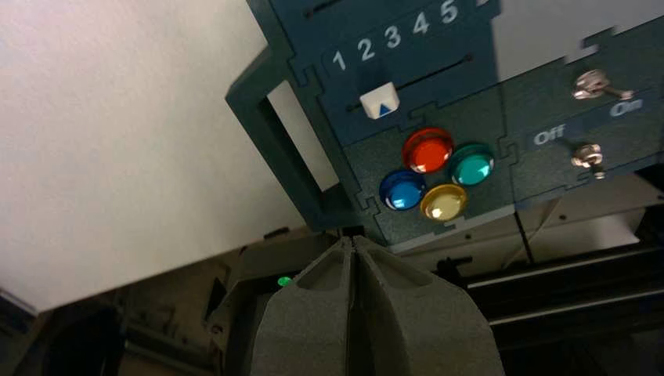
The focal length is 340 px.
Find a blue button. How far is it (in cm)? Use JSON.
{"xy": [402, 190], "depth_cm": 22.9}
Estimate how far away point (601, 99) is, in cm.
20.7
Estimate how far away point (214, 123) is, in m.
0.296
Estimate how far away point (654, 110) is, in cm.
21.4
